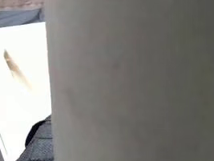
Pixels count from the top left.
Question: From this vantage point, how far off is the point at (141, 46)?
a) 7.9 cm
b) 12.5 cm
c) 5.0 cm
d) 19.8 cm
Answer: c) 5.0 cm

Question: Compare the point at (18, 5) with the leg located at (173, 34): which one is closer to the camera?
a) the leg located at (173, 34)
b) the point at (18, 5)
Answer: a) the leg located at (173, 34)

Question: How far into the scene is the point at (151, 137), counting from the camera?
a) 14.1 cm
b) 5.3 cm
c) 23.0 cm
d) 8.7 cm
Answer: b) 5.3 cm

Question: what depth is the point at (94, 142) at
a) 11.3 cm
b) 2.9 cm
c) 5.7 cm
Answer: c) 5.7 cm

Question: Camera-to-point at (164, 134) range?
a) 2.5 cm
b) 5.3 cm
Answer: b) 5.3 cm

